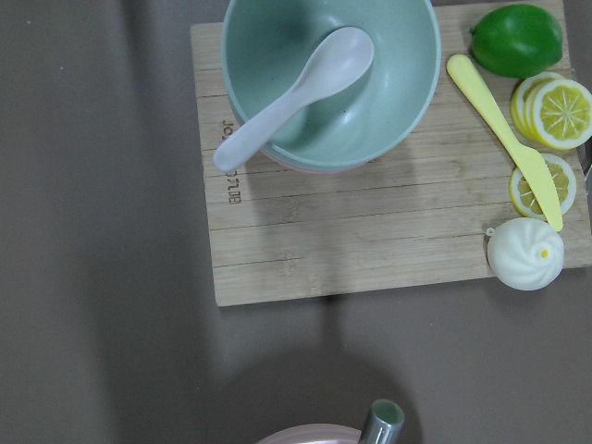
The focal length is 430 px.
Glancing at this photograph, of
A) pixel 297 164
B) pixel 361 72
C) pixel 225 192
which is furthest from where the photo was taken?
pixel 225 192

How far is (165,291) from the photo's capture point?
0.361m

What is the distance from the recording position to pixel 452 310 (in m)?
0.371

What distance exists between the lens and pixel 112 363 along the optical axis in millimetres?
357

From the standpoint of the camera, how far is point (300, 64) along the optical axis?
1.007 ft

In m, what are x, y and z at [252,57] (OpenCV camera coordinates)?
(-0.029, -0.109, 0.285)

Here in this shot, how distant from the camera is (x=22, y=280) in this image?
1.166 ft

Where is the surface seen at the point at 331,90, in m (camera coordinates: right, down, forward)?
(0.024, -0.090, 0.294)

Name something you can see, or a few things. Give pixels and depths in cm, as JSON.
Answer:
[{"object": "spoon", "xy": [296, 92], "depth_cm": 27.5}]

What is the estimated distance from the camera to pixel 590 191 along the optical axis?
0.382m

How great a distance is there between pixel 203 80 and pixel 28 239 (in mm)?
199

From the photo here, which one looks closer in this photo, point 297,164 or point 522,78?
point 297,164

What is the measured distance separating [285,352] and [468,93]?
271 mm

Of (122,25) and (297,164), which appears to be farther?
(122,25)

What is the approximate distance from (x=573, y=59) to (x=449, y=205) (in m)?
0.179

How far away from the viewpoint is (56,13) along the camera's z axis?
36.4 cm

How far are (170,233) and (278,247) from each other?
0.304 feet

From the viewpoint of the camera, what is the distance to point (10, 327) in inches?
13.93
